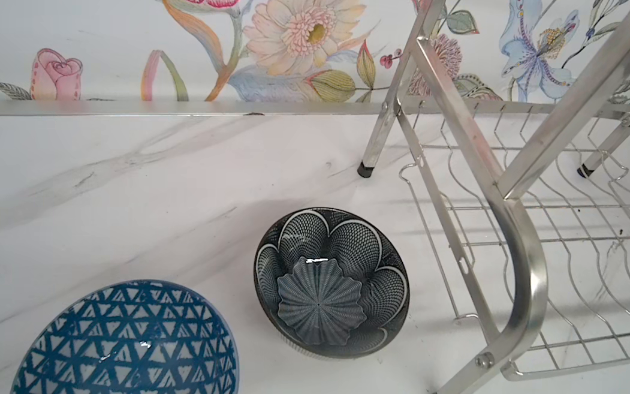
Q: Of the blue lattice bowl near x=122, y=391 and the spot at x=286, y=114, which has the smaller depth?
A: The blue lattice bowl near x=122, y=391.
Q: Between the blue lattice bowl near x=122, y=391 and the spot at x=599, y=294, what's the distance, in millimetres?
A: 442 mm.
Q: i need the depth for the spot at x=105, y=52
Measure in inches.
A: 16.8 in.
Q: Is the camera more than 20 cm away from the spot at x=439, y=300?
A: Yes.
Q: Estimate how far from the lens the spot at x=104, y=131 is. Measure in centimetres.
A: 40.4 cm.
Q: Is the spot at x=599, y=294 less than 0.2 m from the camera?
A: No.
